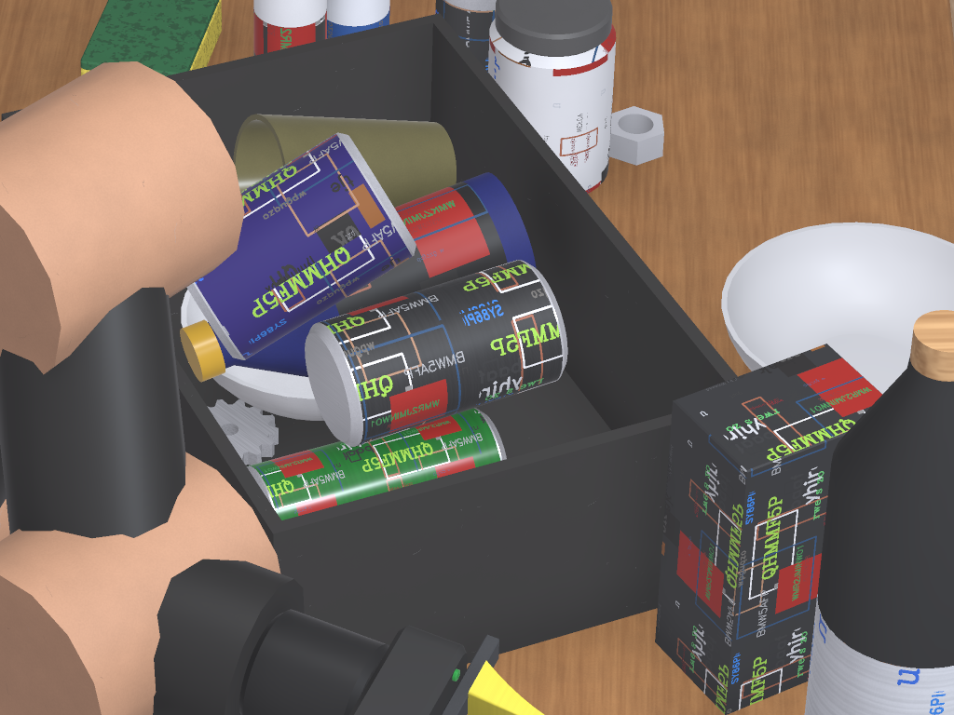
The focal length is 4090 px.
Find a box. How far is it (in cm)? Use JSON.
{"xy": [752, 522], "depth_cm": 194.7}
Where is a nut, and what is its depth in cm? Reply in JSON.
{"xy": [636, 136], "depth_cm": 238.5}
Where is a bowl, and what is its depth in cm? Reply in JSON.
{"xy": [838, 295], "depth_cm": 227.5}
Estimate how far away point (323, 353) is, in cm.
206.9
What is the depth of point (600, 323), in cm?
216.9
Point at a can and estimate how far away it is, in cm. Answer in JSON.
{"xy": [436, 352], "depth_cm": 206.5}
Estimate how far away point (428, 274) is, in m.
2.138
